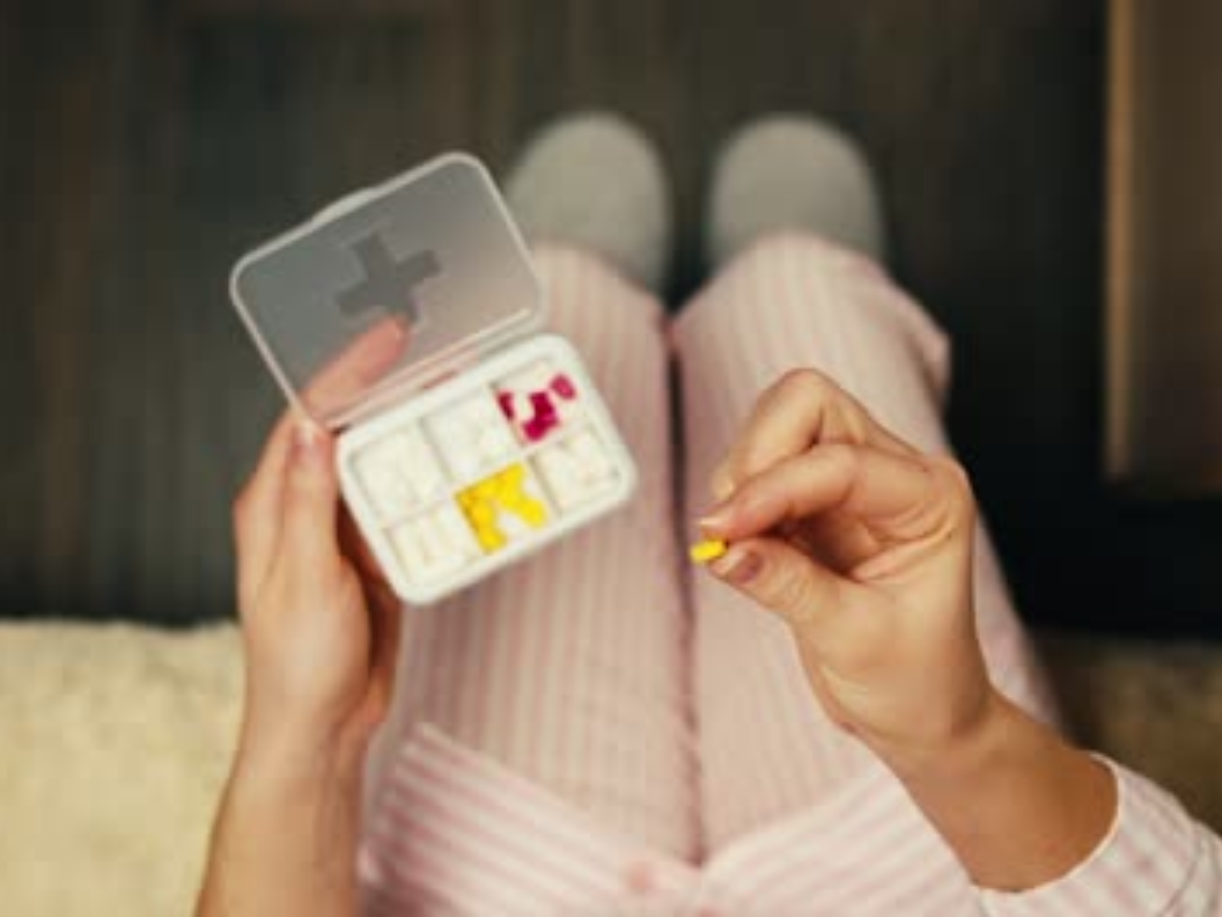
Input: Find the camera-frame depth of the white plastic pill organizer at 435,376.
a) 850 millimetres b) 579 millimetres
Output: b)
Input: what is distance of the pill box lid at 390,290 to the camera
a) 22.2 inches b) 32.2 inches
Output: a)
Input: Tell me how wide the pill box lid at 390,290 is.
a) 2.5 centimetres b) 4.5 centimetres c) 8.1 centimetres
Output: c)
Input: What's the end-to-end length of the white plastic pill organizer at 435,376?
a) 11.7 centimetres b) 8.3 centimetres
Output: a)
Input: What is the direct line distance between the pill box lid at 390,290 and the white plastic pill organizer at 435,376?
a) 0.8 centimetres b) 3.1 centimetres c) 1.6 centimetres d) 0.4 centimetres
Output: b)
